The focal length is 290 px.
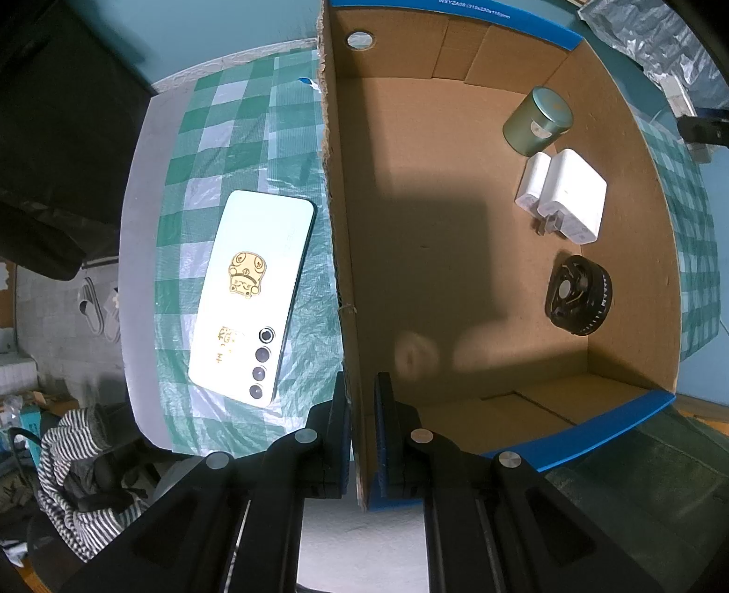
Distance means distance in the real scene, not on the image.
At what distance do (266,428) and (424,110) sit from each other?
0.989 ft

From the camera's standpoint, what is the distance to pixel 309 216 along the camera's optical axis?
206 mm

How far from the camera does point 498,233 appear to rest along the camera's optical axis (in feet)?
0.69

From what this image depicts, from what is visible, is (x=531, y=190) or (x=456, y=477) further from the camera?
(x=531, y=190)

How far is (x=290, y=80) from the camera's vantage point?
0.706 feet

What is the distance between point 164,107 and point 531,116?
36.7 cm

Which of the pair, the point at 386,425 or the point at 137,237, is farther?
the point at 137,237

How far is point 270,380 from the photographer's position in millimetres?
200

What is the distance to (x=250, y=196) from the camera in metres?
0.21

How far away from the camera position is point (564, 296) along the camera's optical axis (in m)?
0.18

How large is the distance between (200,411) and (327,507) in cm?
46.1

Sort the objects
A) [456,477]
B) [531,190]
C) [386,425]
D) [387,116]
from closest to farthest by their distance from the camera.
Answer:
[456,477] < [386,425] < [531,190] < [387,116]

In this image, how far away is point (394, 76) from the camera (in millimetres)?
215

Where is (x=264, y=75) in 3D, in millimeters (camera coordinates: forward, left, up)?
(215, 100, 226)

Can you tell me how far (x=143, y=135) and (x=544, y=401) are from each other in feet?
1.49

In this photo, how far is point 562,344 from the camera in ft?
0.69

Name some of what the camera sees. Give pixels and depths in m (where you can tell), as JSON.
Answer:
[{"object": "white phone", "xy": [252, 297], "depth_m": 0.202}, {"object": "green tin", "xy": [539, 121], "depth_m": 0.166}, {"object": "white charger", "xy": [564, 198], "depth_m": 0.158}, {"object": "box wall", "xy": [337, 224]}, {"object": "black round fan", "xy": [579, 301], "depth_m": 0.168}]

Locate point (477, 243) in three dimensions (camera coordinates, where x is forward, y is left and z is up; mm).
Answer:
(211, -89, 42)
